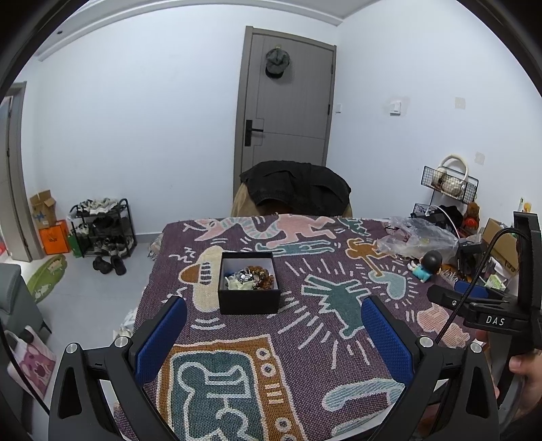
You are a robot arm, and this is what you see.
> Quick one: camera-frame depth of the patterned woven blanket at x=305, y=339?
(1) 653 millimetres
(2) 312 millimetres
2
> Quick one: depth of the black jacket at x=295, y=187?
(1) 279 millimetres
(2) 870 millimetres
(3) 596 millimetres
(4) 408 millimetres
2
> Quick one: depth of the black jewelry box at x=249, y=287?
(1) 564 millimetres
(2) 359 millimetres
2
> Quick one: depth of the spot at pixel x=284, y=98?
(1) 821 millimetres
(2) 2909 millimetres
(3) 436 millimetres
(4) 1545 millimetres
4
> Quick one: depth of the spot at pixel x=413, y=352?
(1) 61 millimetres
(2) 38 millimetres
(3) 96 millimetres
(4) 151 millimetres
1
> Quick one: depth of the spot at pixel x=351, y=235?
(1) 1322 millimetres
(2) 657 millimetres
2
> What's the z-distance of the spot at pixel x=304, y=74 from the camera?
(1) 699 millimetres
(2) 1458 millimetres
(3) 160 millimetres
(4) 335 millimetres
2
